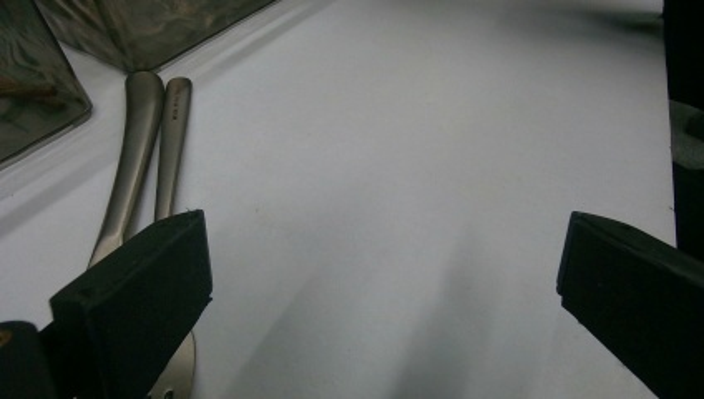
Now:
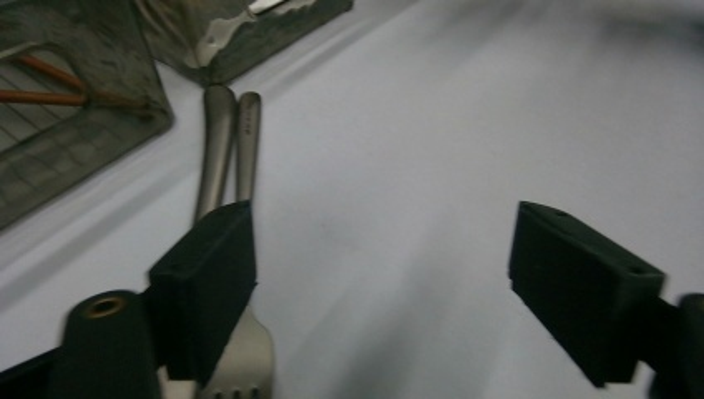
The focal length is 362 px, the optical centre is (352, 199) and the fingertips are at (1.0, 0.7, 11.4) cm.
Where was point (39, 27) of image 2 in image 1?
out of view
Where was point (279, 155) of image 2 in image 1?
[210, 141]
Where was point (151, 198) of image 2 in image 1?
[62, 193]
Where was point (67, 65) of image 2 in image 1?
out of view
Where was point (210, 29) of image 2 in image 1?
[127, 9]
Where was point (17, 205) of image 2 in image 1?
out of view
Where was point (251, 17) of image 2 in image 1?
out of view
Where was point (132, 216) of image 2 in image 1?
[37, 214]
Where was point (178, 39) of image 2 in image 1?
[91, 21]
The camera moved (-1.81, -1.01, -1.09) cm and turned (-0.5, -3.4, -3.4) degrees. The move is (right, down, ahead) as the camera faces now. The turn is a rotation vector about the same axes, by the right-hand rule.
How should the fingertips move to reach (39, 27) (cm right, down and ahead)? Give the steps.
Same point in image 1: out of view, so can't triangulate
Depth by eye ~ 12.2 cm
Right of the camera ~ -10.7 cm
Down from the camera ~ -5.8 cm
Offset = (right, down, depth) - fingertips = (-10.7, -5.8, 12.2) - (1.0, 0.7, 11.4) = (-11.7, -6.5, 0.8) cm
Between the fingers? no
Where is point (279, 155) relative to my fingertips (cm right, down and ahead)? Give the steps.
Same point in image 1: (210, 141)
Lens distortion: small
Without the rotation = (210, 141) rotated by (0.5, 3.4, 3.4) degrees = (238, 131)
Shift in x = 238 - 279 = -41 px
Pixels from centre = 238 - 352 = -114 px
Depth = (focal length * move right - pixels from centre * move ahead) / shift = (362 * (-1.81) - (-114) * (-1.09)) / (-41) = (-655.22 - 124.26) / (-41) = -779.48 / (-41) = 19.0 cm
Right of the camera = (x - centre x) * depth / focal length = (279 - 352) * 19.0 / 362 = -3.8 cm
Down from the camera = (y - centre y) * depth / focal length = (155 - 199) * 19.0 / 362 = -2.3 cm
Offset = (right, down, depth) - fingertips = (-3.8, -2.3, 19.0) - (1.0, 0.7, 11.4) = (-4.8, -3.0, 7.6) cm
Between the fingers? no
